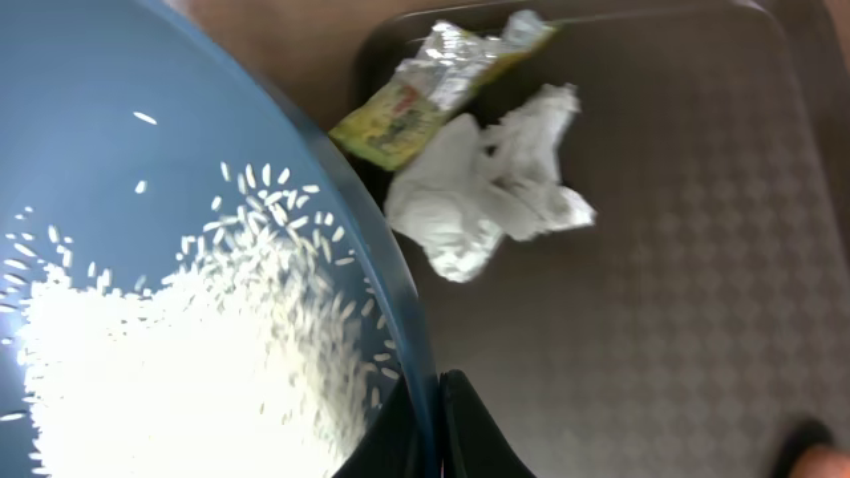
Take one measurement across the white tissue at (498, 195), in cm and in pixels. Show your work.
Real size ≈ 8.1 cm
Edges: (462, 115), (519, 239)
Apparent size = √((519 - 462)² + (239 - 115)²) = 136 px
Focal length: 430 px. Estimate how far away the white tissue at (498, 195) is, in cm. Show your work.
Depth = focal length × real size / apparent size = 430 × 8.1 / 136 = 25.6 cm
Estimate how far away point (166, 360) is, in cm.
14.2
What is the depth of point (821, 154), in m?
0.250
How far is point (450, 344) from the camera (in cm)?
25.9
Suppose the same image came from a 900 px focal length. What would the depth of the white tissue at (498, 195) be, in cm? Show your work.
Depth = focal length × real size / apparent size = 900 × 8.1 / 136 = 53.6 cm
